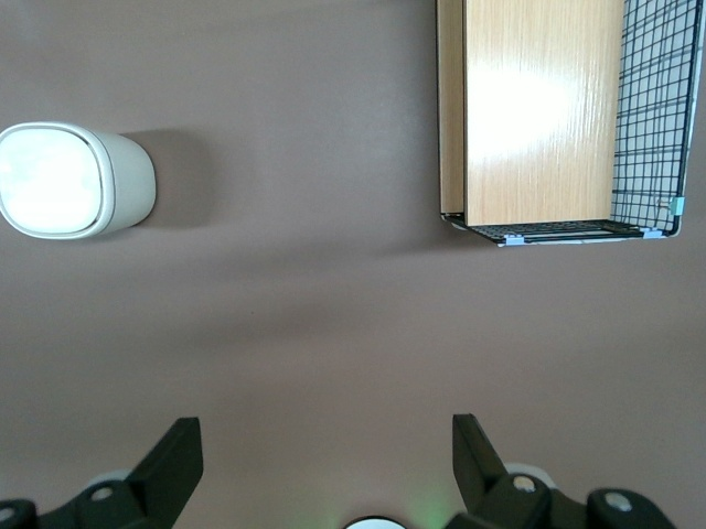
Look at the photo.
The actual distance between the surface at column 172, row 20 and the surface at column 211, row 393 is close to 542 mm.
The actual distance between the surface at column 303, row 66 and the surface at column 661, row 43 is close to 402 mm.
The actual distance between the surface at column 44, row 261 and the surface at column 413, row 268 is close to 549 mm.
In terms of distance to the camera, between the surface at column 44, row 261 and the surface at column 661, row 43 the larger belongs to the surface at column 44, row 261.
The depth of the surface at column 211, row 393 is 669 mm.
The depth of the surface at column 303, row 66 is 572 mm.
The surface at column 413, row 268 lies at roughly 626 mm from the camera.
